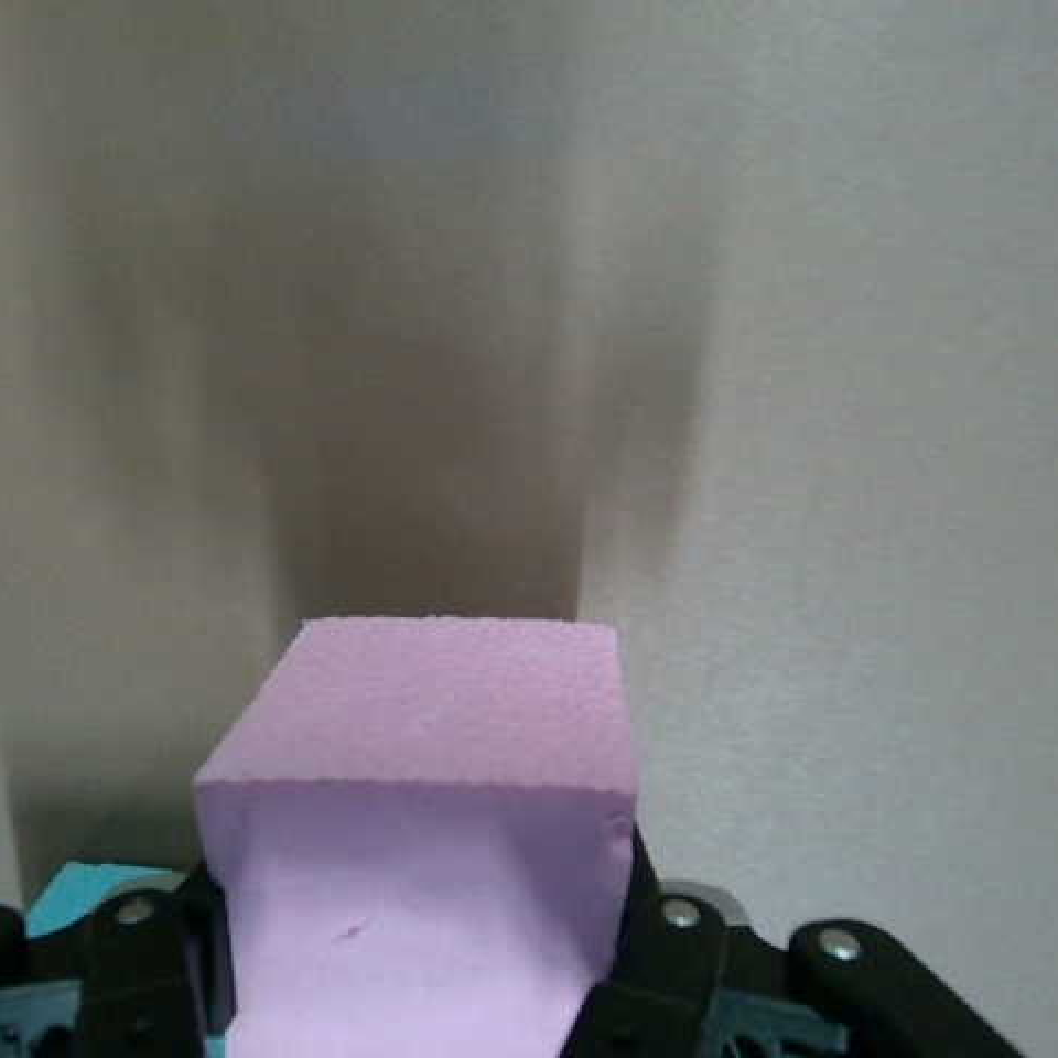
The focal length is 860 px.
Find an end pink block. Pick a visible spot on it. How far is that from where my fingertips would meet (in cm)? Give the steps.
Where the fingertips would meet: pixel (442, 861), depth ≈ 16.4 cm
End pink block: pixel (417, 799), depth ≈ 12.1 cm
Forward = object depth − fingertip depth = 12.1 − 16.4 = -4.3 cm
Right of the fingertips ≈ -0.1 cm
Down from the fingertips ≈ -2.5 cm
Total distance = √(forward² + right² + down²) = √((-4.3)² + (-0.1)² + (-2.5)²) = 5.0 cm
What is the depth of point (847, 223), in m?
0.169
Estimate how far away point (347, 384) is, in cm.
18.8
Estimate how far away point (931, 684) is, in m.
0.193
